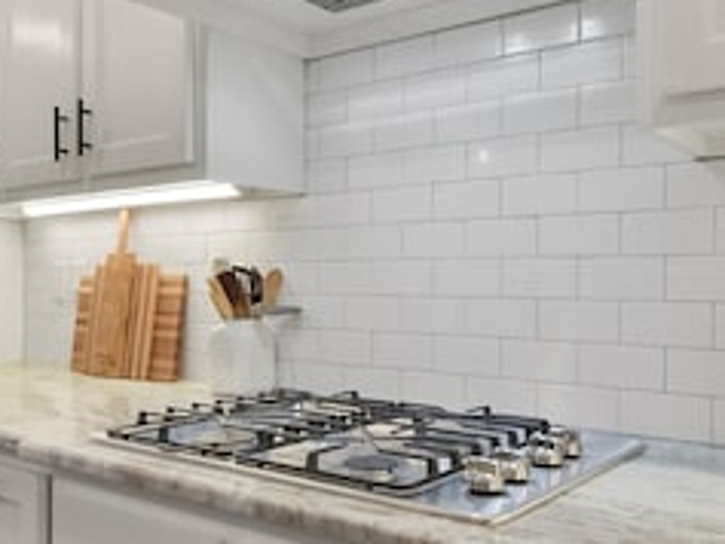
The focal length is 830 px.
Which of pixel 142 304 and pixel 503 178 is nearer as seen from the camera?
pixel 503 178

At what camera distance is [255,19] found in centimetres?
173

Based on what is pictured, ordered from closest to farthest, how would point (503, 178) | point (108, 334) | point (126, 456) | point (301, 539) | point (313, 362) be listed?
point (301, 539) < point (126, 456) < point (503, 178) < point (313, 362) < point (108, 334)

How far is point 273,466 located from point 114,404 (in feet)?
2.58

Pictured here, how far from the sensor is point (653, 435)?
55.4 inches

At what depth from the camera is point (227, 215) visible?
2072 mm

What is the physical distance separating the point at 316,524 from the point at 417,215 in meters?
0.87

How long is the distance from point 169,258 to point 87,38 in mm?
581

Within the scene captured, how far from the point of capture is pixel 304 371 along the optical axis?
1898 millimetres

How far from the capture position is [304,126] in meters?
1.92

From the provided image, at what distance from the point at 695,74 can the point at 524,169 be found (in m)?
0.52

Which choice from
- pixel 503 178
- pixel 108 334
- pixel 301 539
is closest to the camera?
pixel 301 539

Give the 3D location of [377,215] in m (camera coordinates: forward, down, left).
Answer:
(1.79, -0.12, -0.03)

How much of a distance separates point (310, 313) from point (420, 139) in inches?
18.7

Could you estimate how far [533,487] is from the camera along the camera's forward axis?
1049mm

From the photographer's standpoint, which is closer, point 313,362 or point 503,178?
point 503,178

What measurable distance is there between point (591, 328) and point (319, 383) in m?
0.66

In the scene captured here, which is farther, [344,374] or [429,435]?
[344,374]

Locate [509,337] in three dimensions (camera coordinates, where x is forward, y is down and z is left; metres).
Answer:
(1.58, 0.13, -0.28)

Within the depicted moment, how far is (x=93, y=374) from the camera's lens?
7.47 ft

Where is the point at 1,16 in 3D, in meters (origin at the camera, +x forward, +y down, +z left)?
(2.16, -0.66, 0.93)

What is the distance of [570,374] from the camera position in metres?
1.50

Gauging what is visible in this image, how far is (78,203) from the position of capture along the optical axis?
2254 millimetres
